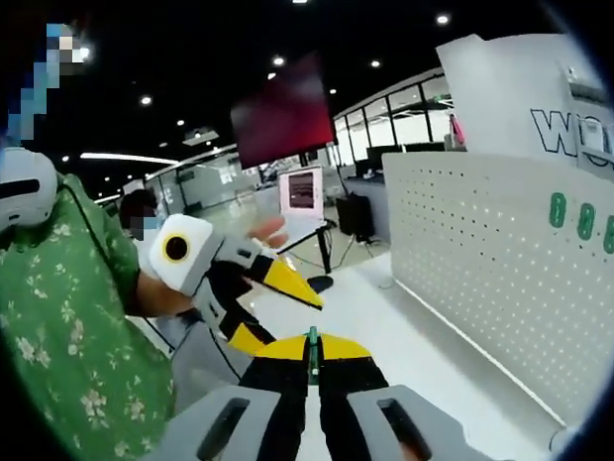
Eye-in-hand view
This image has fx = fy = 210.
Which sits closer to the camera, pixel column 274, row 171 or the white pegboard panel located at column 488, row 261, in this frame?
white pegboard panel located at column 488, row 261
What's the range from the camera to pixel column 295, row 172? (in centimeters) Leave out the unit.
94.9
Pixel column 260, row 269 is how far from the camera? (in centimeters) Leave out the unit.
16.0
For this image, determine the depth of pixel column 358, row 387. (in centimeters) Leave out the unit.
5.8
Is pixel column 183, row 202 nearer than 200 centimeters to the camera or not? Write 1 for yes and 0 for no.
0
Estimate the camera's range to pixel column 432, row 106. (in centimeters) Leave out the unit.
273.7
